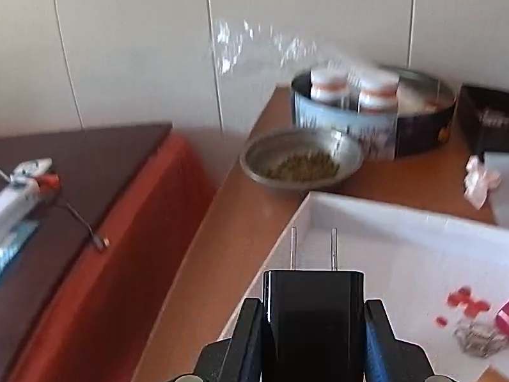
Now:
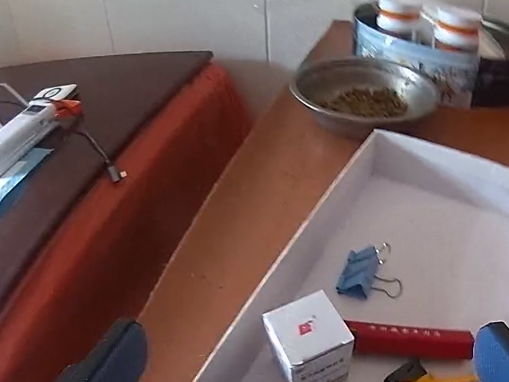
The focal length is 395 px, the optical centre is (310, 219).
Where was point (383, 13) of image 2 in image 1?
[314, 86]
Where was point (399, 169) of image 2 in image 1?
[331, 222]
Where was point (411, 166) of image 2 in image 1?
[340, 219]
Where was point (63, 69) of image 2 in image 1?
[35, 143]
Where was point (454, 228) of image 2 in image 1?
[378, 263]
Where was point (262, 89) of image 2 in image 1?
[218, 155]
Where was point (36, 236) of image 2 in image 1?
[39, 299]
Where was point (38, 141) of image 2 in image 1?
[25, 215]
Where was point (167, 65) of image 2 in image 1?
[132, 138]
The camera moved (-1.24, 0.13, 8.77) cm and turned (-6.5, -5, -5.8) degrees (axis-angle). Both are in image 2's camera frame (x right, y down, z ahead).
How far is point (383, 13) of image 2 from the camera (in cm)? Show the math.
Same point in image 1: (314, 86)
Lens distortion: too large to triangulate
Depth by eye ≈ 42.0 cm
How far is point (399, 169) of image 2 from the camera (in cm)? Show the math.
Same point in image 1: (331, 222)
Lens distortion: small
Corrected for the turn = (331, 222) rotated by (6.5, 5, 5.8) degrees = (368, 181)
Parallax in x = 368 - 399 = -31 px
Pixels from centre = 368 - 310 = 58 px
Depth = (focal length * move right - pixels from centre * move ahead) / parallax = (395 * (-1.24) - 58 * 8.77) / (-31) = (-489.8 - 508.66) / (-31) = -998.46 / (-31) = 32.2 cm
